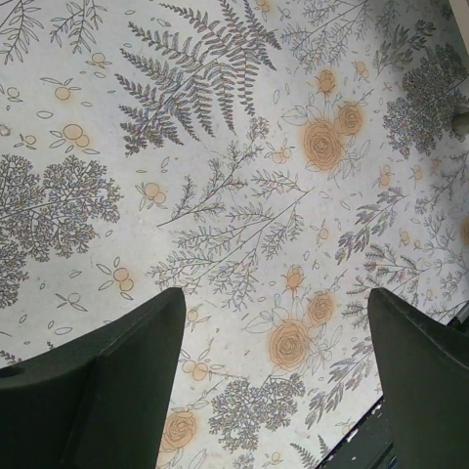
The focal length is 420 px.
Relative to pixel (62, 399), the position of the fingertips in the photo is higher.
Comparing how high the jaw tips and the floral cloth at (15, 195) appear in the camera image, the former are lower.
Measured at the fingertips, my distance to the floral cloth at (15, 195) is 19.1 centimeters.
